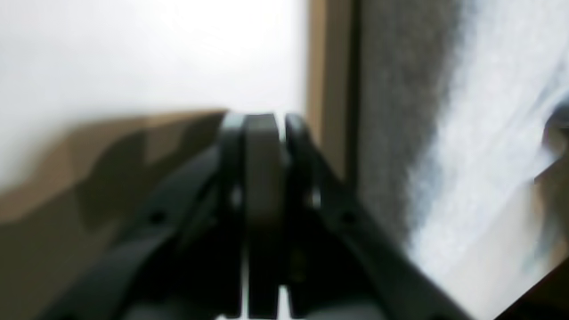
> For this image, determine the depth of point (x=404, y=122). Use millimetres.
132
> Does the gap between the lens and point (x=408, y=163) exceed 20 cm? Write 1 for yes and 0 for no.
0
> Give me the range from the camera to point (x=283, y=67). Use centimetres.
12.2
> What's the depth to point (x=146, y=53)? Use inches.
4.0
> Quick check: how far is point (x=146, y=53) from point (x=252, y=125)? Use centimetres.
2.7
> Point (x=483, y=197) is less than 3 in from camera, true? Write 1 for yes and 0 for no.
0
